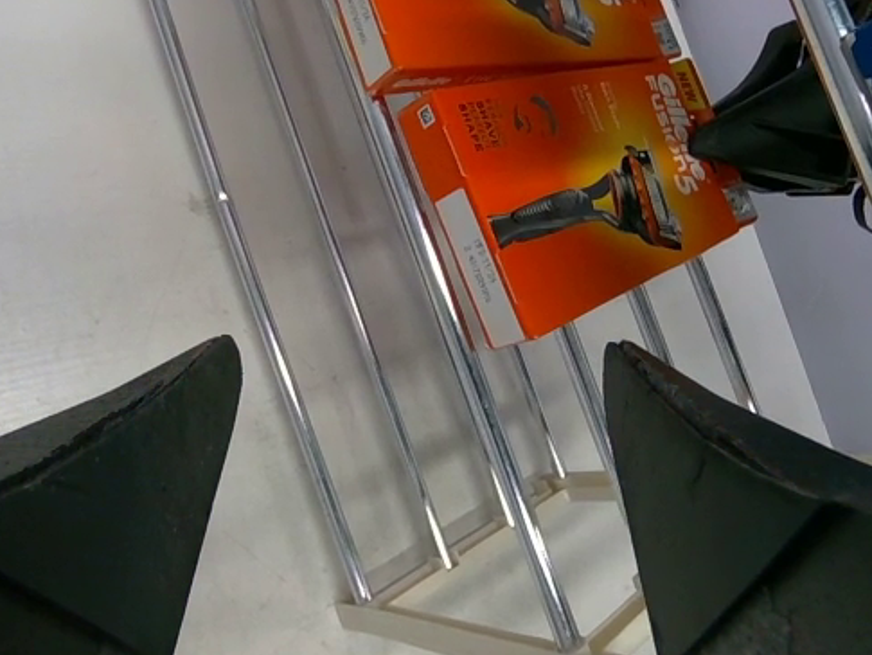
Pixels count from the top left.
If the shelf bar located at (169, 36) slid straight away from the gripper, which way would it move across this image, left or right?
Left.
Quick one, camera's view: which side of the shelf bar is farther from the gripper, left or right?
Left.
